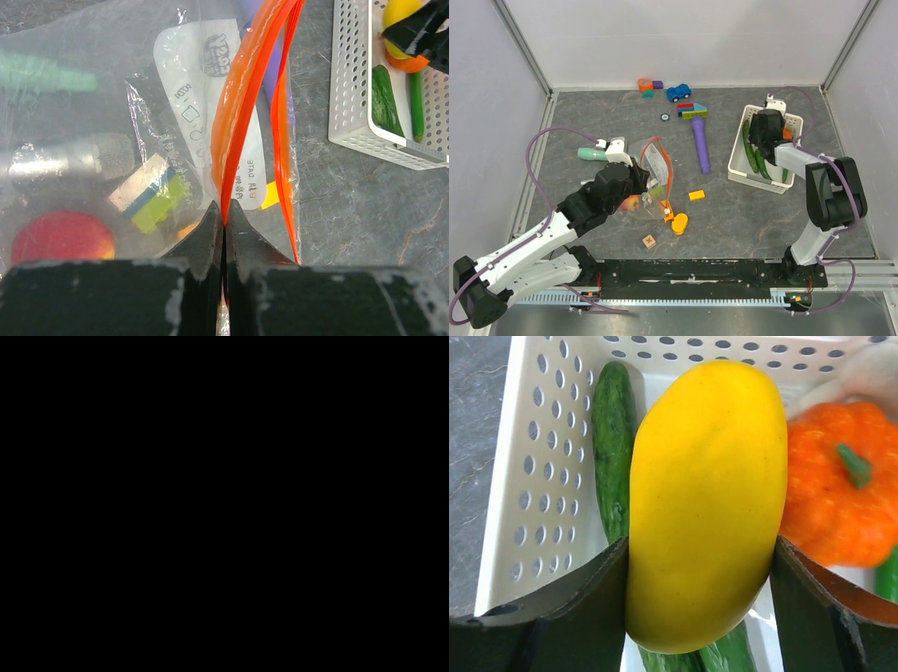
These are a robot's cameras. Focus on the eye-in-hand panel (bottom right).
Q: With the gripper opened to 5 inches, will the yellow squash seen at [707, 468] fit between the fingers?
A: yes
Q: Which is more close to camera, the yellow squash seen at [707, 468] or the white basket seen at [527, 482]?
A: the yellow squash
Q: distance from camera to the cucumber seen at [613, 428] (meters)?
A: 0.190 meters
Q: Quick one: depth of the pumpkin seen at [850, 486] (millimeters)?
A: 157 millimeters
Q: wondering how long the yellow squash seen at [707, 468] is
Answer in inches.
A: 4.1 inches
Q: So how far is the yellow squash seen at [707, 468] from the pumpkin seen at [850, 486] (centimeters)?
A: 7.7 centimeters
